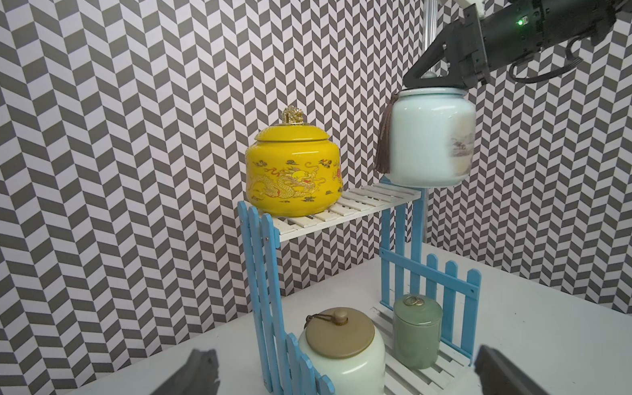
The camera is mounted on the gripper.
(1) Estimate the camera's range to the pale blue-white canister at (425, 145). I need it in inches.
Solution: 12.7 inches.
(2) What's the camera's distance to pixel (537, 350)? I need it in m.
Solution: 0.469 metres.
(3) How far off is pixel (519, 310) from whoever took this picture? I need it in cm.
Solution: 57.0 centimetres.
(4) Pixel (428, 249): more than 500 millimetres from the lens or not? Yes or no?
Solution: Yes.
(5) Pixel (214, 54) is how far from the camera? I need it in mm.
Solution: 534 millimetres.
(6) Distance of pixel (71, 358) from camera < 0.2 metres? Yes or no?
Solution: No.
